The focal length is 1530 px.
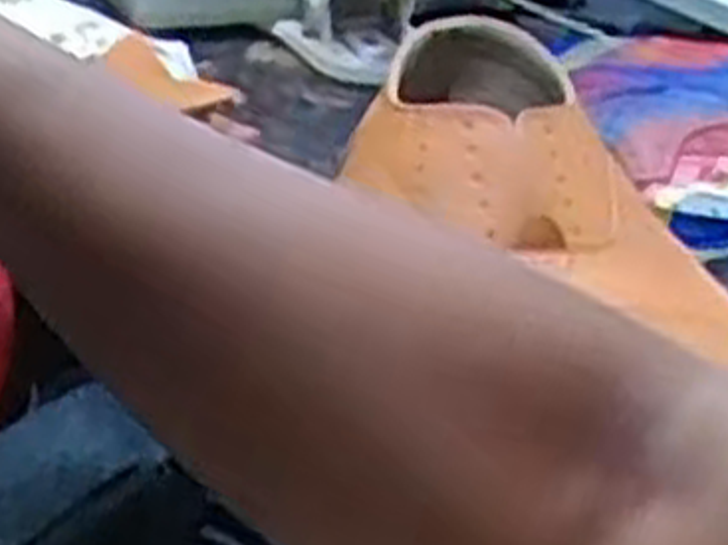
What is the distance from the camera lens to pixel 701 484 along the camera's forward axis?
0.306 metres

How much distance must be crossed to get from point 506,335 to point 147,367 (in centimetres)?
8.0

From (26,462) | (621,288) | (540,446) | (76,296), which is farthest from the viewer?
(621,288)

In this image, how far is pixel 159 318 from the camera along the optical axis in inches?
13.16

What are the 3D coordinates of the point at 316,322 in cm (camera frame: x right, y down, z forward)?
(-1.0, 1.0, 32.4)

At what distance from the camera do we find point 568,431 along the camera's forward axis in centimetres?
31.2

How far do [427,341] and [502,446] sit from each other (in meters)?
0.026

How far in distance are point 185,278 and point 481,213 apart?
0.383 metres

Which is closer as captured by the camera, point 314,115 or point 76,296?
point 76,296

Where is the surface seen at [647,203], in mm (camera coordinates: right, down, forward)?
(143, -35, 804)

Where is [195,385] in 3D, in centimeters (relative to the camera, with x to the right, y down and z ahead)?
(-3.7, 2.5, 33.2)

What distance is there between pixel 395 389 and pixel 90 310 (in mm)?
75

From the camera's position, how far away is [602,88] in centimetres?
88.4

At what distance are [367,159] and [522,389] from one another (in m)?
0.418

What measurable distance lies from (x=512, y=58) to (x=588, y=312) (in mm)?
480

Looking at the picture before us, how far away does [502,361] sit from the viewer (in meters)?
0.315

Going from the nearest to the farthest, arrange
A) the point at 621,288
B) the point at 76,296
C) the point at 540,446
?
the point at 540,446
the point at 76,296
the point at 621,288

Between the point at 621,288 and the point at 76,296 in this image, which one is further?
the point at 621,288

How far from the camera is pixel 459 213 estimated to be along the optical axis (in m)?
0.704

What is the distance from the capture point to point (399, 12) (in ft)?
3.455

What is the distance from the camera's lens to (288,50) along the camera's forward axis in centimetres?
101.3

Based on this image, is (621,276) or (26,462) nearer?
(26,462)

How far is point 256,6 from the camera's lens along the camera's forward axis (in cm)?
103.5
